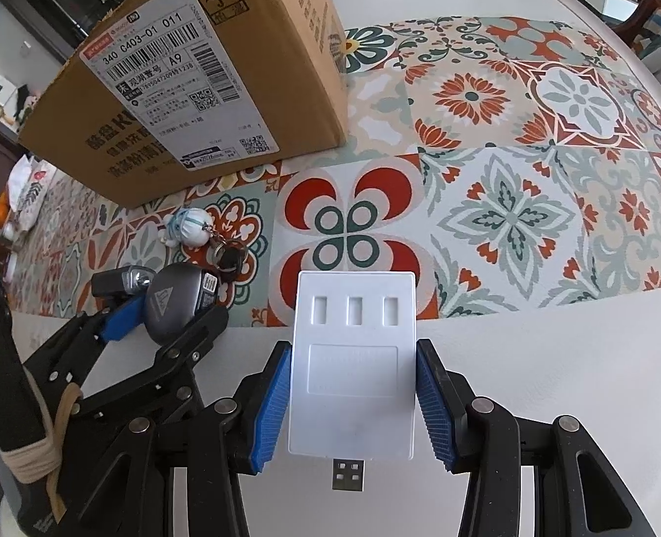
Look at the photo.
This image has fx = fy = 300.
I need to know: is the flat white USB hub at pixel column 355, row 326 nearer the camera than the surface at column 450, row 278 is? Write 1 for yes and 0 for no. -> 1
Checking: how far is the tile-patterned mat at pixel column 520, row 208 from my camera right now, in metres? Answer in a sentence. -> From where the picture was taken, the tile-patterned mat at pixel column 520, row 208 is about 0.140m away.
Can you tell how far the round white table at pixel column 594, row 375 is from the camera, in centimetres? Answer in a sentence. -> Along the camera's viewing axis, the round white table at pixel column 594, row 375 is 10.1cm out.
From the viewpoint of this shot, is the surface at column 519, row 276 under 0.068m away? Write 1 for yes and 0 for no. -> 0
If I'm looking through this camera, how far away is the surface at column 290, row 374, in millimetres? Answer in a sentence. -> The estimated depth of the surface at column 290, row 374 from the camera is 111mm.
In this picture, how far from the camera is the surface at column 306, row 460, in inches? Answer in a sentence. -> The z-distance from the camera to the surface at column 306, row 460 is 5.4in.
